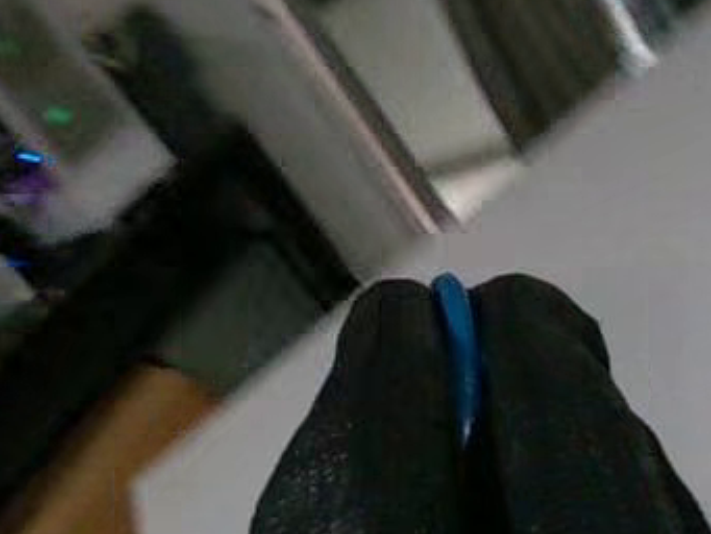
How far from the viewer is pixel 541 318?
8.4 centimetres

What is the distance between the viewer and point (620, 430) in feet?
0.223

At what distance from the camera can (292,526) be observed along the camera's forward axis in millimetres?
65

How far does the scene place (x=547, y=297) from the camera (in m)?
0.089

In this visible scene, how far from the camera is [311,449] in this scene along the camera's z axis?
69 mm

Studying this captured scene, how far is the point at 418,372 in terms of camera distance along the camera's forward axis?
0.073 metres

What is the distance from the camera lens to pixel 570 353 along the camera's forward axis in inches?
3.08

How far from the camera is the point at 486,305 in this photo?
8.9 centimetres
